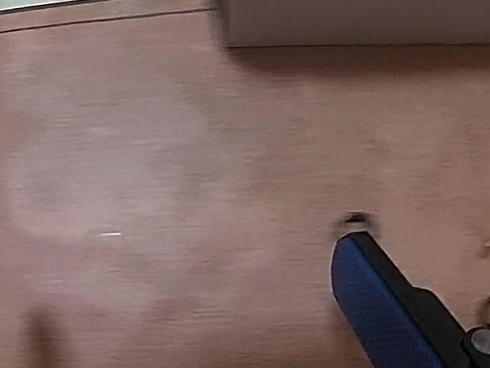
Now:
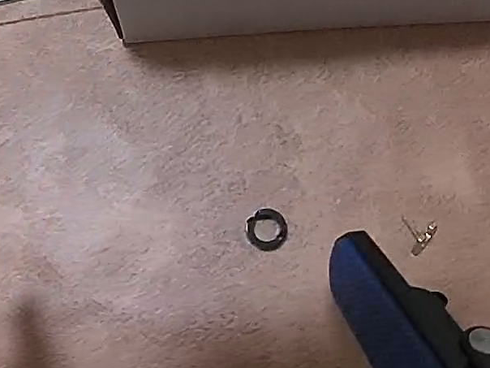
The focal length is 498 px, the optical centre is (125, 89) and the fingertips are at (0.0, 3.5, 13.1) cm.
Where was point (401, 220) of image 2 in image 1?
[474, 225]
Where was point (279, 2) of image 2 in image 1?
[375, 16]
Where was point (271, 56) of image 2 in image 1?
[360, 67]
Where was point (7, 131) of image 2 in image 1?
[104, 127]
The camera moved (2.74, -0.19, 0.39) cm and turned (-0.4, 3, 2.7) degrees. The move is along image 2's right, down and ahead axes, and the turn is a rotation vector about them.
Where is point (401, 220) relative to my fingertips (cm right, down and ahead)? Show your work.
Match in image 1: (474, 225)
Lens distortion: too large to triangulate
Estimated depth ~ 14.7 cm
Right of the camera ~ 9.4 cm
Down from the camera ~ 4.5 cm
From the fingertips = (right, down, depth) - fingertips = (9.4, 4.5, 14.7) - (0.0, 3.5, 13.1) = (9.4, 1.0, 1.6) cm
If I closed now, would that point be between the fingertips? no
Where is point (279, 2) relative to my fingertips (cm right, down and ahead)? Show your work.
Match in image 1: (375, 16)
Lens distortion: too large to triangulate
Estimated depth ~ 16.2 cm
Right of the camera ~ 5.2 cm
Down from the camera ~ -2.9 cm
From the fingertips = (right, down, depth) - fingertips = (5.2, -2.9, 16.2) - (0.0, 3.5, 13.1) = (5.2, -6.4, 3.1) cm
If I closed now, would that point be between the fingertips? no
